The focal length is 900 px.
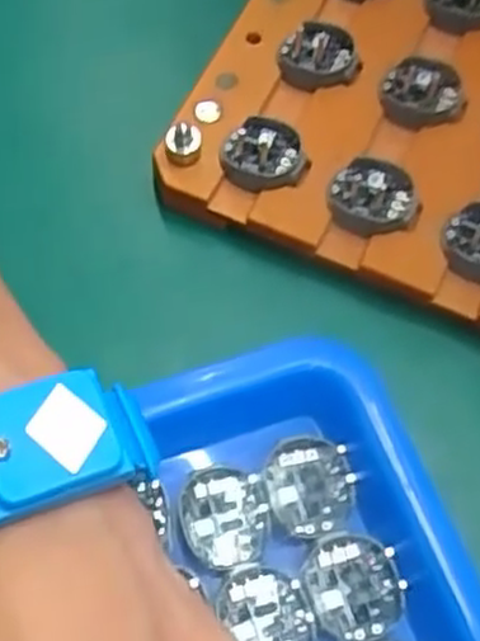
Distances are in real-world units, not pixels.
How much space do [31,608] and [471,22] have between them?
10.69 inches

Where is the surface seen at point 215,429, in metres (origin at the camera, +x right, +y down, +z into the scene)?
(-0.008, 0.032, 0.270)

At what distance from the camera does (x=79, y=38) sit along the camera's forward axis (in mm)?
423

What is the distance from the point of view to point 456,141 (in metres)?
0.324

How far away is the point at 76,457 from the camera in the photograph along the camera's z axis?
7.61 inches

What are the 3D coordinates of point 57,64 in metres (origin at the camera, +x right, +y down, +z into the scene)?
(-0.090, -0.127, 0.429)

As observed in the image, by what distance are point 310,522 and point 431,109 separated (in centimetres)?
15.3

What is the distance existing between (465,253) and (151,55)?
209 millimetres

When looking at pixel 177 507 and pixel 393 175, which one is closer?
pixel 177 507

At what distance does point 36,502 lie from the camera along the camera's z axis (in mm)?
190

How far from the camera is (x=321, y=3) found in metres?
0.350

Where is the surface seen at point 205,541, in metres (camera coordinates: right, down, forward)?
(-0.010, 0.062, 0.259)

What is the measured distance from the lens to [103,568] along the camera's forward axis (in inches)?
7.72

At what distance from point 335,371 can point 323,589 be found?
0.198ft

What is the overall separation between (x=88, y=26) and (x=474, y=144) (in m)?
0.199

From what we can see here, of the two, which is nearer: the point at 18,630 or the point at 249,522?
the point at 18,630

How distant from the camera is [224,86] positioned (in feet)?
1.077

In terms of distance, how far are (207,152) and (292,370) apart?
0.090 meters

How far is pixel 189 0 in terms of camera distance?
16.65 inches

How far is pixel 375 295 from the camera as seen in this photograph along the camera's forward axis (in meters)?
0.301

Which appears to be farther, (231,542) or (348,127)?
(348,127)

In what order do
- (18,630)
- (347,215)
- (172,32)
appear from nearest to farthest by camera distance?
1. (18,630)
2. (347,215)
3. (172,32)

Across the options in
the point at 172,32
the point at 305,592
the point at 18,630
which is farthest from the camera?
the point at 172,32
